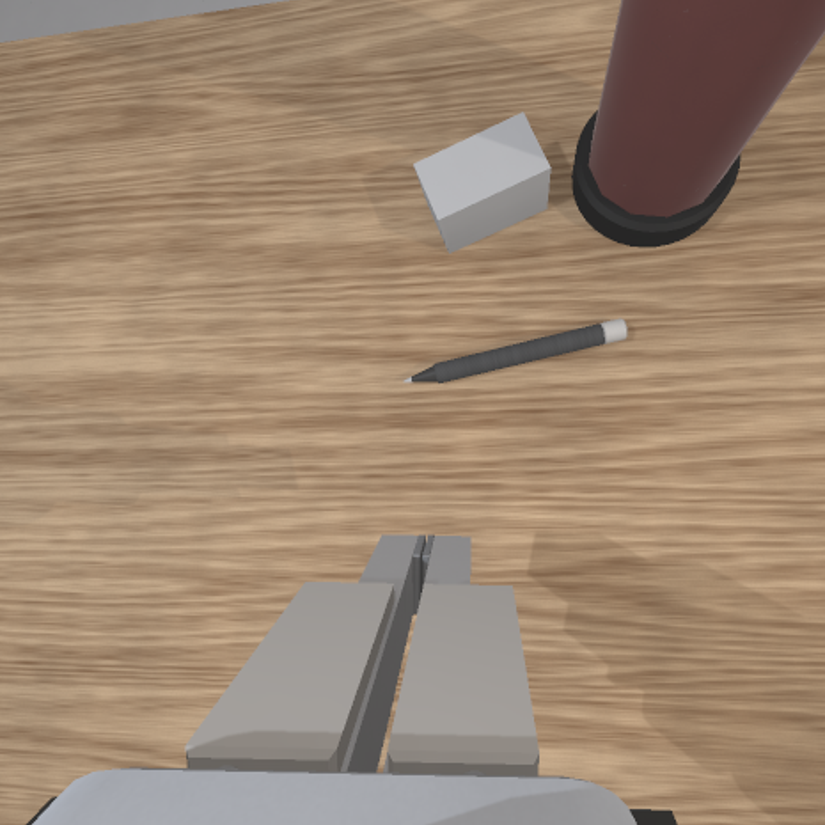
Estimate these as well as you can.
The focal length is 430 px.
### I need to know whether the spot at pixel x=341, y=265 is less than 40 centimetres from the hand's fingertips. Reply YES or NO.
YES.

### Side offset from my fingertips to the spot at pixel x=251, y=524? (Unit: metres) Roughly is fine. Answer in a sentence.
The side offset from the fingertips to the spot at pixel x=251, y=524 works out to 0.12 metres to the left.

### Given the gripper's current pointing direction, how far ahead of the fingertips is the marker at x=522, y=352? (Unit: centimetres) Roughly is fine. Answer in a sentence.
Projected onto the approach axis, the distance from the fingertips to the marker at x=522, y=352 comes to 10 centimetres.

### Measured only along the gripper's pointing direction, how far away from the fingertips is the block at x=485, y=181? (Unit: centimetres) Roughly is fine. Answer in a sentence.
Along the tool axis, the block at x=485, y=181 sits beyond the tool tip by 11 centimetres.

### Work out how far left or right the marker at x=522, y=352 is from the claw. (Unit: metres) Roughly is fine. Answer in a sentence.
For the fingers to line up with the marker at x=522, y=352, the hand should shift 0.04 metres to the right.

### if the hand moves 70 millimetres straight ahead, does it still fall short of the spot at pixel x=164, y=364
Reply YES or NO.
YES.

